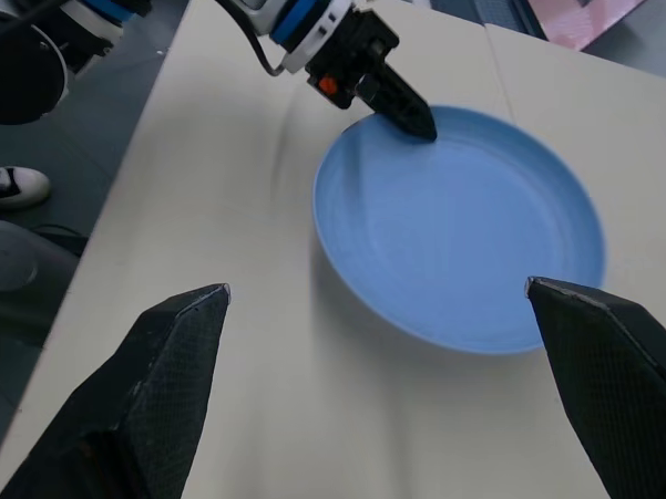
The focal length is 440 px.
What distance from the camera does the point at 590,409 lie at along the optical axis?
7.7 centimetres

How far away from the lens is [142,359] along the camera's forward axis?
0.216 feet

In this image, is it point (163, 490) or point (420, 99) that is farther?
point (420, 99)

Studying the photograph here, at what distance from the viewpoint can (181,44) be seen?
40.2 cm

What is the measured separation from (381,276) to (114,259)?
0.569 feet

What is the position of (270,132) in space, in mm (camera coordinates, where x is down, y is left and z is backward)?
(-100, 53, -372)

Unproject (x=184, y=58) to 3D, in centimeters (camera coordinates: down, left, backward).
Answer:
(-17.4, 13.4, -39.4)

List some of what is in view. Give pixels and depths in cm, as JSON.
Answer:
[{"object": "blue plate", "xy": [462, 240], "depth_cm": 31.0}]

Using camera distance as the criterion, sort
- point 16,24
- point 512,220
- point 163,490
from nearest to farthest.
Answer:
point 163,490 → point 16,24 → point 512,220

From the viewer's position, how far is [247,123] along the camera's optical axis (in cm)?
37.1

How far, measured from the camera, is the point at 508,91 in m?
0.521

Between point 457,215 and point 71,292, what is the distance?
26.2 cm

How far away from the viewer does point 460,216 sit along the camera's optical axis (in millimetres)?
318

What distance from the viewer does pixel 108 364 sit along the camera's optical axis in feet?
0.217

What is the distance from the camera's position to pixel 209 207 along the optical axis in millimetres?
319

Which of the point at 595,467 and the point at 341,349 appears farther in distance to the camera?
the point at 341,349

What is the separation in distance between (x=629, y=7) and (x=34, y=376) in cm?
98.4

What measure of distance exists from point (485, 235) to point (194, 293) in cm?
26.3
